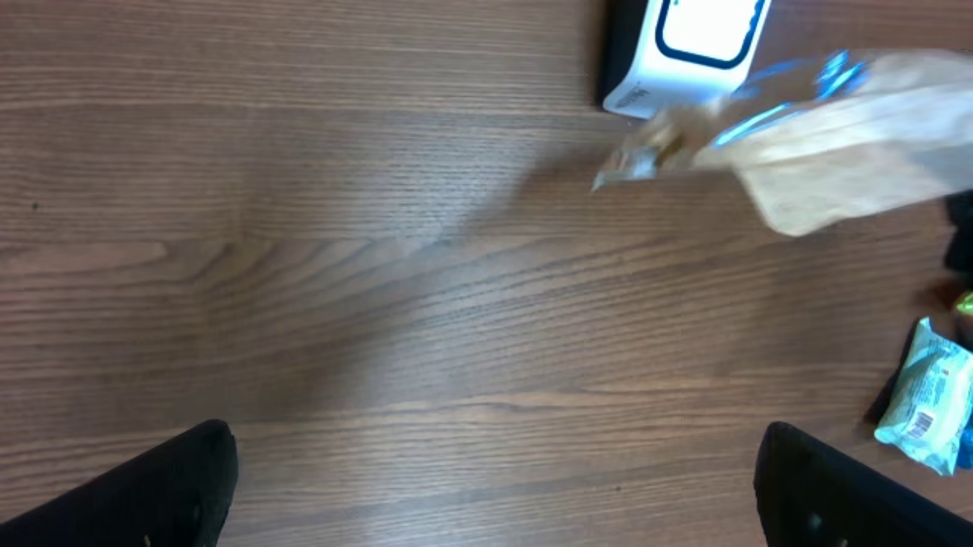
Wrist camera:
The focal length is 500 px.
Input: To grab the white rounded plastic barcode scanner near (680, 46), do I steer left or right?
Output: right
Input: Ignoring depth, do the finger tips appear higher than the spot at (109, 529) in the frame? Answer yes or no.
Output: yes
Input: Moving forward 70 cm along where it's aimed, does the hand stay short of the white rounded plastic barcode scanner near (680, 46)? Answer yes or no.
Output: no
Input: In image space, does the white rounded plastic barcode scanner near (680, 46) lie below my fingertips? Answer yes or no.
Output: no
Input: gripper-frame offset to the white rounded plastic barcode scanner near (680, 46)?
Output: right 12.7 cm; up 6.5 cm; forward 28.9 cm
